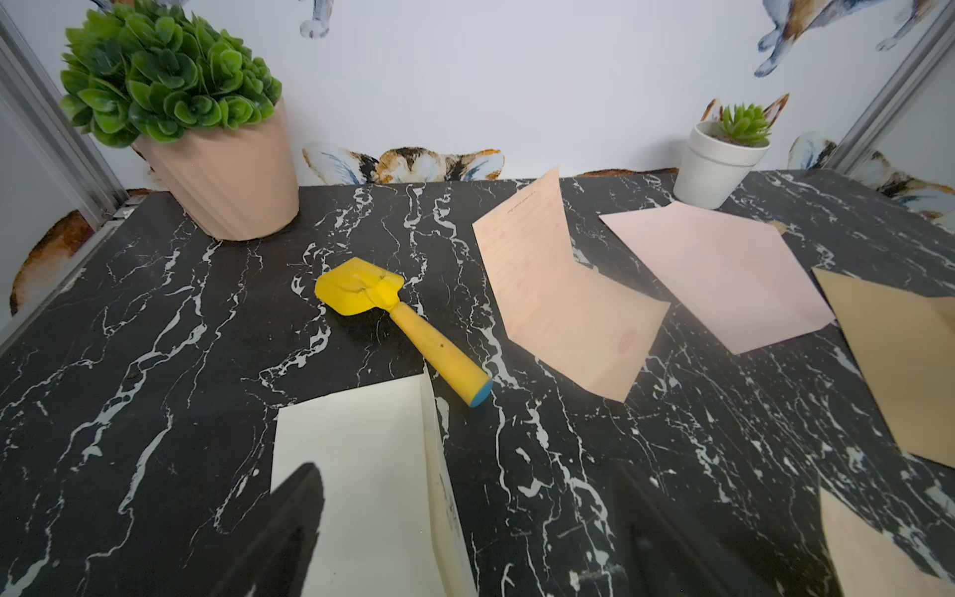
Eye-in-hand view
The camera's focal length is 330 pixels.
<question>Give the lateral move that would center the gripper on the cream envelope seen at (362, 454). (in cm) A rough figure will do.</question>
<answer>left 7</answer>
<question>If the end effector travels 6.5 cm straight along where it's pointed, does it stop short of the cream envelope seen at (362, 454)?</question>
<answer>Yes.</answer>
